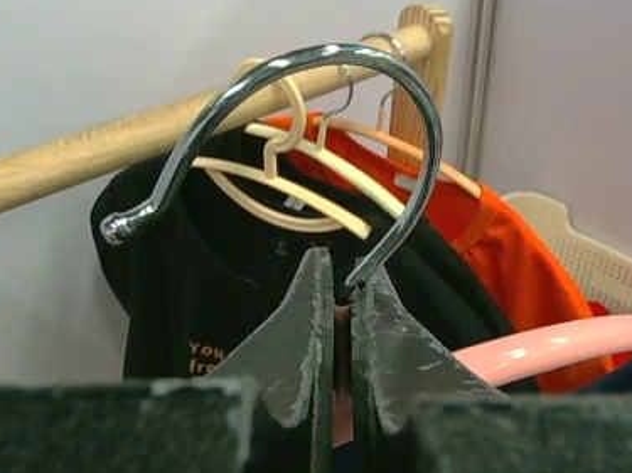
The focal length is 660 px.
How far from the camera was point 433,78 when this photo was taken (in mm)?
525

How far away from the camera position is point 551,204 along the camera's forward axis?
0.983 m

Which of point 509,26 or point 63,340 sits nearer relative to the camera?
point 63,340

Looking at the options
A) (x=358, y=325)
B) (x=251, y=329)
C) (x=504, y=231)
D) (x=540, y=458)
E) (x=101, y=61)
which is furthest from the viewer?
(x=101, y=61)

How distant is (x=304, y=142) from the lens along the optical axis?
0.513m

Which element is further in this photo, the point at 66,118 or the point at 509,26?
the point at 509,26

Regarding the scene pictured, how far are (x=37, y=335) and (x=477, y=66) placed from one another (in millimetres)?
704

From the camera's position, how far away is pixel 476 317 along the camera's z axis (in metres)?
0.430

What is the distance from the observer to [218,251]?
54.4 cm

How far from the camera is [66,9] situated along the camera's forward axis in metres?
0.592

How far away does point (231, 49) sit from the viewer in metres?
0.717

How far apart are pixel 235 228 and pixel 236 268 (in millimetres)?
34

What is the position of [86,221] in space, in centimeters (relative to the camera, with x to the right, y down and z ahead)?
(-24.5, -1.7, 71.5)

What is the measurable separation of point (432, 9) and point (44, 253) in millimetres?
467

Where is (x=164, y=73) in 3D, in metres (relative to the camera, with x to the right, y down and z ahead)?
(-0.158, -0.171, 0.680)

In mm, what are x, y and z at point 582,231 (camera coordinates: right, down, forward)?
(399, -8, 969)

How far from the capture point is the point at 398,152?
1.758 ft

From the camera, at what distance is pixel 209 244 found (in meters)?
0.545

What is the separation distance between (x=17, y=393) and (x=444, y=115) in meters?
0.998

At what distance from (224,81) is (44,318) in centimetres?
32.7

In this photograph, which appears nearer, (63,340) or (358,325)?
(358,325)

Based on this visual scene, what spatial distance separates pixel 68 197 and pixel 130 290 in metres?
0.133

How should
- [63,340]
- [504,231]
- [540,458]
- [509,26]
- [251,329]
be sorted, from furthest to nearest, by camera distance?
[509,26], [63,340], [251,329], [504,231], [540,458]
